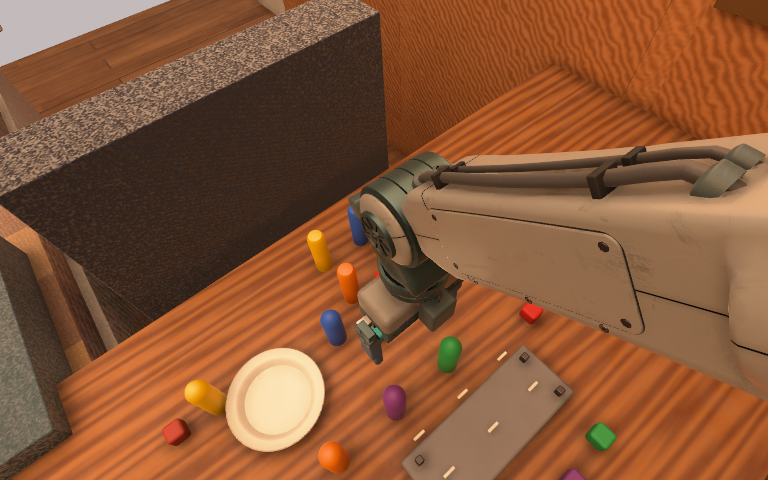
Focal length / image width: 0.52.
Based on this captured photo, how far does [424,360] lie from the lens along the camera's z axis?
0.616 m

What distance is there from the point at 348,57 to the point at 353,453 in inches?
23.06

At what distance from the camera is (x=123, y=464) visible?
55.8 cm

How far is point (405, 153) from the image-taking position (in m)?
1.833

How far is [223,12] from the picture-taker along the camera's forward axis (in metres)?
2.641

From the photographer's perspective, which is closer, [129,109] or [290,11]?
[129,109]

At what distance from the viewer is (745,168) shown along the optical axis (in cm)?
11.5

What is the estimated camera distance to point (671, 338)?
13.8cm

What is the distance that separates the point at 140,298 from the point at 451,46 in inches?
41.89

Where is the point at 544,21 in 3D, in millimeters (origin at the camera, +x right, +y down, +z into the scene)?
(373, -508, 957)

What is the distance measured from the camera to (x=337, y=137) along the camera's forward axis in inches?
29.73

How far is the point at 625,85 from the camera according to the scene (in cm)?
89.3

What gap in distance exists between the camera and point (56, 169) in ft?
1.580

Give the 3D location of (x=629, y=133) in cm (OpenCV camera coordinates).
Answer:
(51.1, -22.2, 85.6)

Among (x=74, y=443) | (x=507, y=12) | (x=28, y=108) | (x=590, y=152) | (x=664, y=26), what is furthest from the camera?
(x=28, y=108)

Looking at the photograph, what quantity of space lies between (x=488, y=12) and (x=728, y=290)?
1141mm

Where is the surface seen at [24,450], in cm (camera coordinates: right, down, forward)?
(-47.1, 27.6, 53.9)

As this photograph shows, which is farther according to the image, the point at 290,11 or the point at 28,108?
the point at 28,108

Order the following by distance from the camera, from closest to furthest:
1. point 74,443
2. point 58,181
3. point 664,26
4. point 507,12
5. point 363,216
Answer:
point 363,216, point 58,181, point 74,443, point 664,26, point 507,12

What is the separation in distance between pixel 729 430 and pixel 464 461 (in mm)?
357

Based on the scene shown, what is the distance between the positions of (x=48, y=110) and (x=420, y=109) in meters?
2.010

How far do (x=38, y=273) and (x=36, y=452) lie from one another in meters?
0.395

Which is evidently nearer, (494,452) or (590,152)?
(590,152)
